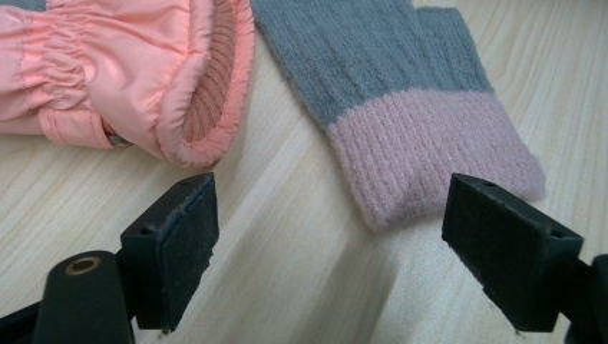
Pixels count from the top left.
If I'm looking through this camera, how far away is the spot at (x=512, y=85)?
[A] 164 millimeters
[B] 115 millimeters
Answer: [A]
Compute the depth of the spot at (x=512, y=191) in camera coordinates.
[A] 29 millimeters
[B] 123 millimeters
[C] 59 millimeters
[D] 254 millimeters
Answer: [B]
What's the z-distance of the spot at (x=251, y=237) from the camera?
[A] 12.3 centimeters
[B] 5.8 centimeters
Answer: [A]
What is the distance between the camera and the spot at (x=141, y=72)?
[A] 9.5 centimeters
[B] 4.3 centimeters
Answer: [A]
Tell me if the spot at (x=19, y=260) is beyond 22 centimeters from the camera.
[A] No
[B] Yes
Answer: [A]
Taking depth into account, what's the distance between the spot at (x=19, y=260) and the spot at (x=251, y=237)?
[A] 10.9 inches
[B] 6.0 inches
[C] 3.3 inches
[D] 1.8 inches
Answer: [C]
